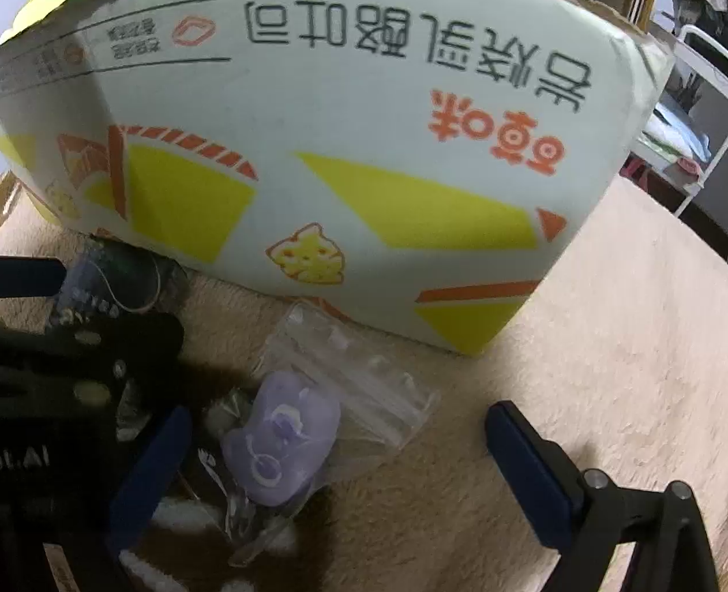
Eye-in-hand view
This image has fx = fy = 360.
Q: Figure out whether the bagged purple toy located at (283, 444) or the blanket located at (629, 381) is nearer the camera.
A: The bagged purple toy, it seems.
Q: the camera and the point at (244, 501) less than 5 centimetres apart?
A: No
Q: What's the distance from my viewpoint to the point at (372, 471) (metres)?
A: It's about 0.101 metres away.
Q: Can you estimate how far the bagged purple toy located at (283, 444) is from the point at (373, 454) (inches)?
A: Roughly 1.1 inches in a straight line.
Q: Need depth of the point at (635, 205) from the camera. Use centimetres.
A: Roughly 18.9 centimetres.
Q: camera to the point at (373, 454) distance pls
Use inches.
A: The depth is 4.0 inches.
